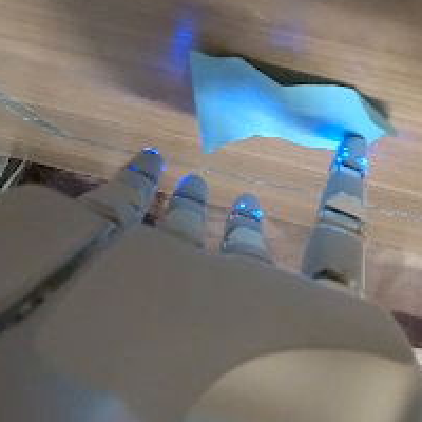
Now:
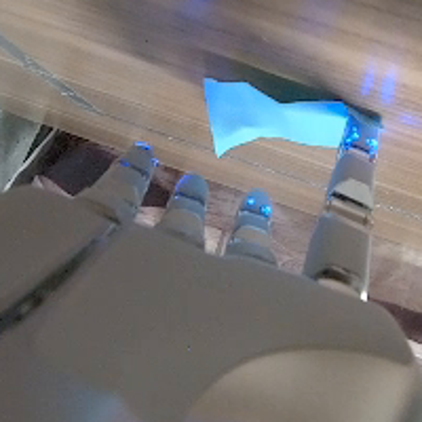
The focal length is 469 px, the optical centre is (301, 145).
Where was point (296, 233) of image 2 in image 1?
[290, 247]
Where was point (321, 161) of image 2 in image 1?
[316, 166]
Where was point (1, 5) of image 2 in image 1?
out of view
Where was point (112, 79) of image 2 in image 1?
[79, 95]
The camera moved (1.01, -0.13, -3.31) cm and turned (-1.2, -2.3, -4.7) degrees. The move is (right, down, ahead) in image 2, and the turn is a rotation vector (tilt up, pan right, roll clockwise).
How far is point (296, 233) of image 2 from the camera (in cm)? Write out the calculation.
In image 1: (290, 247)
Lens distortion: small, but non-square pixels can throw off triangulation
Depth ≈ 64.1 cm
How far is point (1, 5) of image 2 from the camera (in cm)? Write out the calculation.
In image 1: out of view, so can't triangulate
Depth ≈ 21.5 cm
